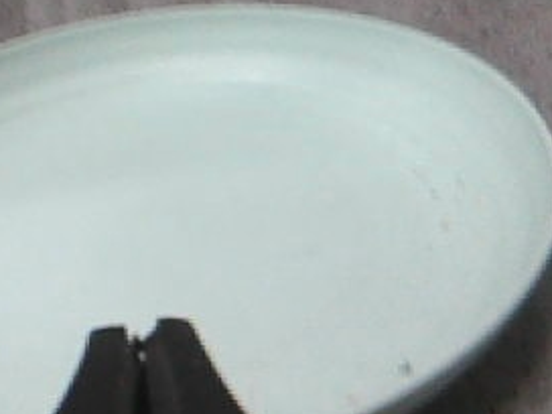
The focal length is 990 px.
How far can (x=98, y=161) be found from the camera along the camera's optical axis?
304mm

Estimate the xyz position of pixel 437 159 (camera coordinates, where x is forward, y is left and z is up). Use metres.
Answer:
(0.284, -0.044, 0.014)

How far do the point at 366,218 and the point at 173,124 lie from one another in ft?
0.259

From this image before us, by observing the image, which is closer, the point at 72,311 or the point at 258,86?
the point at 72,311

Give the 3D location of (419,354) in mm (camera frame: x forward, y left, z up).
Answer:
(227, -31, -32)

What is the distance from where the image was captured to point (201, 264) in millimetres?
260

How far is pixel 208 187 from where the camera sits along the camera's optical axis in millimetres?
288

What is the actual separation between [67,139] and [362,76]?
0.095 metres

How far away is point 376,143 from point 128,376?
0.678ft

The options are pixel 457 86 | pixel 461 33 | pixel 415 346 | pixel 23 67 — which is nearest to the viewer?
pixel 415 346

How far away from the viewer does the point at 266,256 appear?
0.260 m

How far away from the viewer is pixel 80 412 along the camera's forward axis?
91 mm

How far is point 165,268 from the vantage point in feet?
0.850

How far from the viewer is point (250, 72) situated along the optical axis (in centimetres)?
33.1

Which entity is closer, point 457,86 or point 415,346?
point 415,346

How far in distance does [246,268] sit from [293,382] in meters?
0.041

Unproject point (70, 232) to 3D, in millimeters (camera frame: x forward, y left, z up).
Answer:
(275, 58, -7)

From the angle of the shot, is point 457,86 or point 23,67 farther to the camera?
point 23,67

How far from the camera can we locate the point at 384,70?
309 millimetres

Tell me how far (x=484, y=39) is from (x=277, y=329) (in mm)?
167

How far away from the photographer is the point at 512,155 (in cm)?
26.1

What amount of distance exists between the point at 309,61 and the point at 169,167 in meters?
0.061

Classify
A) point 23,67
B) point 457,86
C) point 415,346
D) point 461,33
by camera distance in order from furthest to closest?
point 461,33, point 23,67, point 457,86, point 415,346
